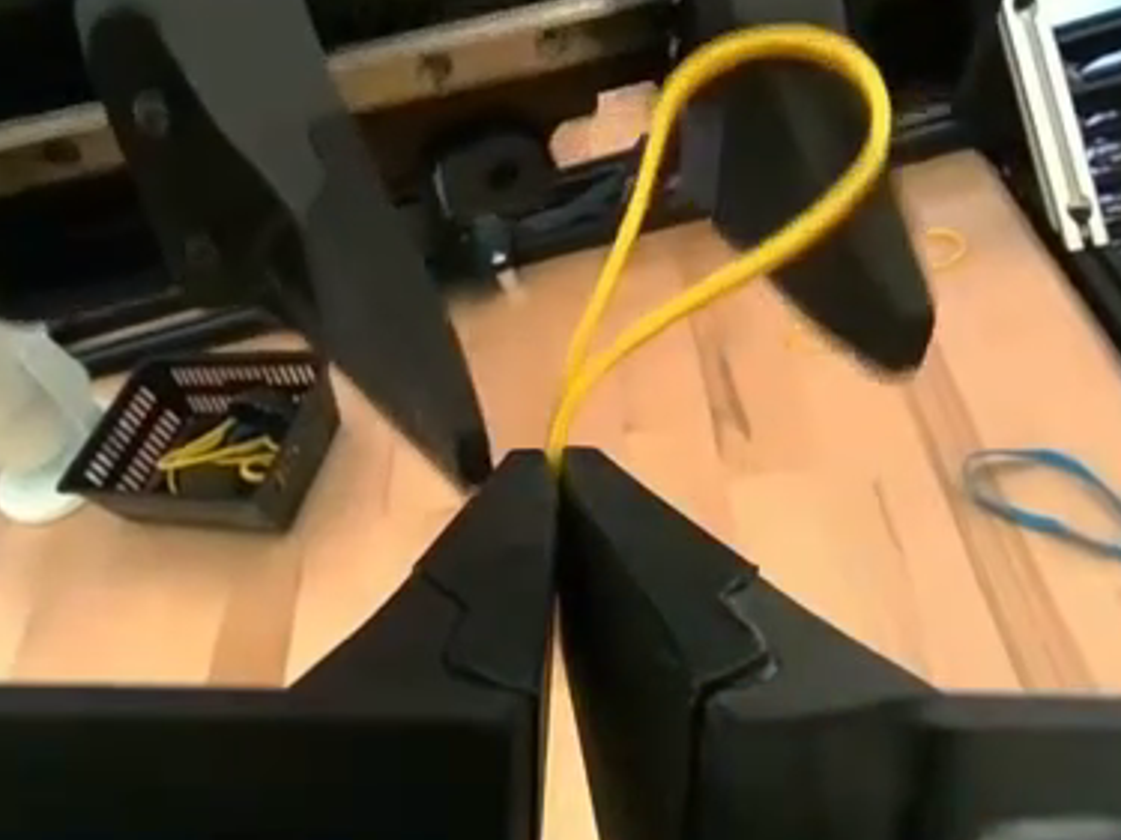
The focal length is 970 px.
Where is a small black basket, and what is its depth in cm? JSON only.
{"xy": [180, 393], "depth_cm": 66.1}
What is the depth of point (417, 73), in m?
0.157
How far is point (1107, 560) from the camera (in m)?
0.392
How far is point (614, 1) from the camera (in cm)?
15.8
